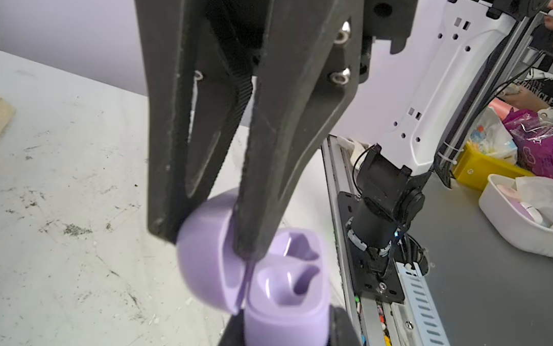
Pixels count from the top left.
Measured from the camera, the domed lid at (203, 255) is 87 millimetres away.
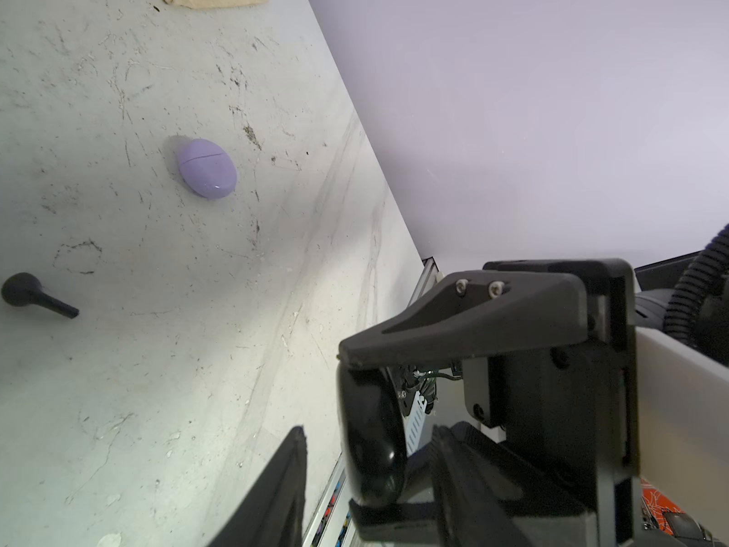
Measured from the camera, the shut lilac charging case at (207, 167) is 268 millimetres away.
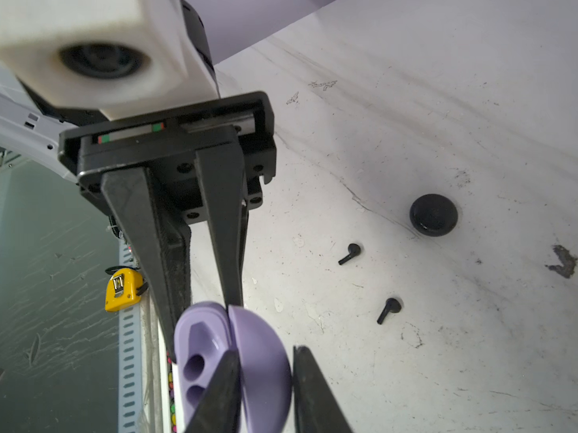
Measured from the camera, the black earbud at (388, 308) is 316 millimetres away.
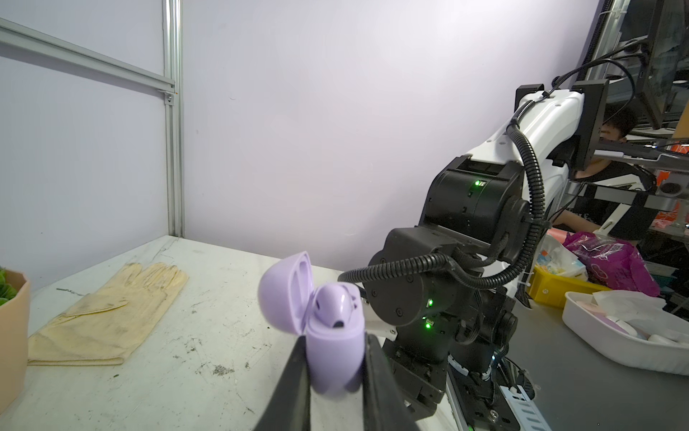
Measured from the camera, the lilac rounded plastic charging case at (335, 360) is 76 millimetres away.
